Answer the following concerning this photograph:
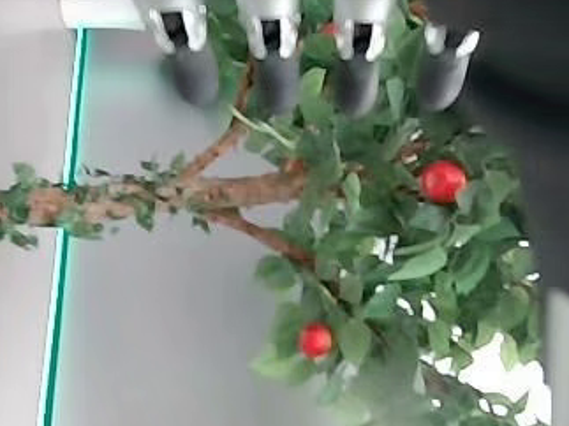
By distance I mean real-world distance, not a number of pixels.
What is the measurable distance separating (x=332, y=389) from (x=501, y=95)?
0.423 m

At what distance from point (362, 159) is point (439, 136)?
0.071 metres

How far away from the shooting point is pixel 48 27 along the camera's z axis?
4.305ft

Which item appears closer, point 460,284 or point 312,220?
point 460,284

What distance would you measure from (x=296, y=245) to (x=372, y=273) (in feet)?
0.343

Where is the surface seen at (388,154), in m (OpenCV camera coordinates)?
(0.092, -0.052, 0.485)

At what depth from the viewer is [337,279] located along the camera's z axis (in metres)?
0.485

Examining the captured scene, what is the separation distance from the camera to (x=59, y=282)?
1145 millimetres

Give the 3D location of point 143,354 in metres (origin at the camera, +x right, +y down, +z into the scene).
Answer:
(-0.264, 0.269, 1.042)

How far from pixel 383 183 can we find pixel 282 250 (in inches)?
4.81

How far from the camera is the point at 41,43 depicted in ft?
4.125

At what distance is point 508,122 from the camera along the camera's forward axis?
0.065 meters

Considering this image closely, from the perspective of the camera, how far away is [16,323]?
92.9cm

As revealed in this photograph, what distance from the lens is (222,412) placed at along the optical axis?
3.154 feet

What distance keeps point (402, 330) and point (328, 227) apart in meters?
0.117

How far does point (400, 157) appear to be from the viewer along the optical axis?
48.6 cm

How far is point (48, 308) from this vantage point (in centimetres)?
108.5

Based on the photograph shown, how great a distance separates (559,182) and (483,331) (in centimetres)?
47.2

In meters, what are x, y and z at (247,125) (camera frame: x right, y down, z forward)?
(-0.034, -0.081, 0.531)
